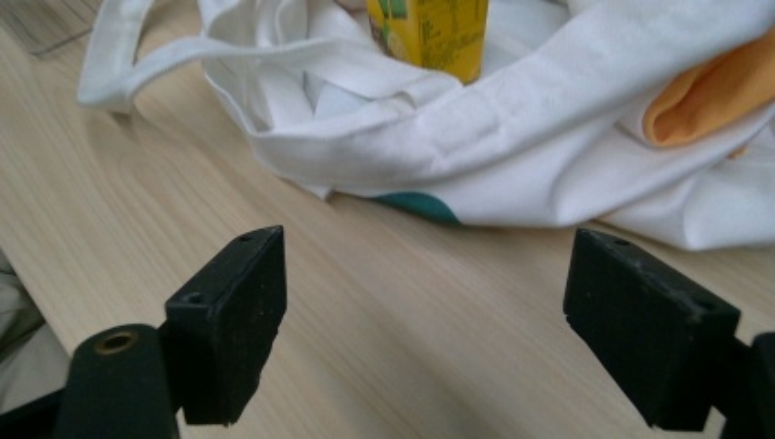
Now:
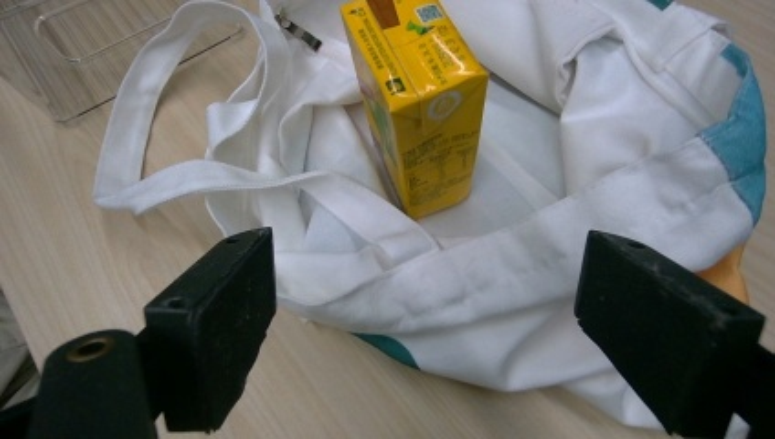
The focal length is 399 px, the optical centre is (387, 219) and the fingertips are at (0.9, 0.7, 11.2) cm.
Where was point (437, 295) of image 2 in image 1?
[469, 127]
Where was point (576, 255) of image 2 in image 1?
[613, 54]
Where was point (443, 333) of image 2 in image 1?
[478, 174]
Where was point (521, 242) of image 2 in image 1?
[552, 58]
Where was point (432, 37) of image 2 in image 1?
out of view
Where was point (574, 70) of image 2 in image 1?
out of view
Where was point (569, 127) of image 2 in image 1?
out of view
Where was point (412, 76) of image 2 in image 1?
out of view
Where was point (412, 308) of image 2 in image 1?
[442, 145]
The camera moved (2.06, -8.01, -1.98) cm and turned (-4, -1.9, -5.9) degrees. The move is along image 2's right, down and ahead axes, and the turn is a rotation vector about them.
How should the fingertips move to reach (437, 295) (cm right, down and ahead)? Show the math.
Match in image 1: (469, 127)
Lens distortion: small
Corrected for the turn = (469, 127) rotated by (4, 1.9, 5.9) degrees = (495, 106)
Shift in y = 106 - 295 = -189 px
Pixels from centre = 106 - 219 = -113 px
Depth = (focal length × move down - pixels from centre × move ahead) / shift = (399 × (-8.01) - (-113) × (-1.98)) / (-189) = (-3195.99 - 223.74) / (-189) = -3419.73 / (-189) = 18.1 cm
Right of the camera = (x - centre x) × depth / focal length = (437 - 387) × 18.1 / 399 = 2.3 cm
Down from the camera = (y - centre y) × depth / focal length = (295 - 219) × 18.1 / 399 = 3.4 cm
From the fingertips = (right, down, depth) - fingertips = (2.3, 3.4, 18.1) - (0.9, 0.7, 11.2) = (1.4, 2.7, 6.9) cm
If I closed now, would that point be between the fingertips? no
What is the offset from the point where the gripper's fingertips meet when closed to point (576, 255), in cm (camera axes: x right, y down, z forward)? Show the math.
Match in image 1: (613, 54)
Lens distortion: small
Corrected for the turn = (613, 54) rotated by (4, 1.9, 5.9) degrees = (656, 43)
Shift in y = 43 - 255 = -212 px
Pixels from centre = 43 - 219 = -176 px
Depth = (focal length × move down - pixels from centre × move ahead) / shift = (399 × (-8.01) - (-176) × (-1.98)) / (-212) = (-3195.99 - 348.48) / (-212) = -3544.47 / (-212) = 16.7 cm
Right of the camera = (x - centre x) × depth / focal length = (576 - 387) × 16.7 / 399 = 7.9 cm
Down from the camera = (y - centre y) × depth / focal length = (255 - 219) × 16.7 / 399 = 1.5 cm
From the fingertips = (right, down, depth) - fingertips = (7.9, 1.5, 16.7) - (0.9, 0.7, 11.2) = (7.0, 0.8, 5.5) cm
If I closed now, would that point be between the fingertips? no
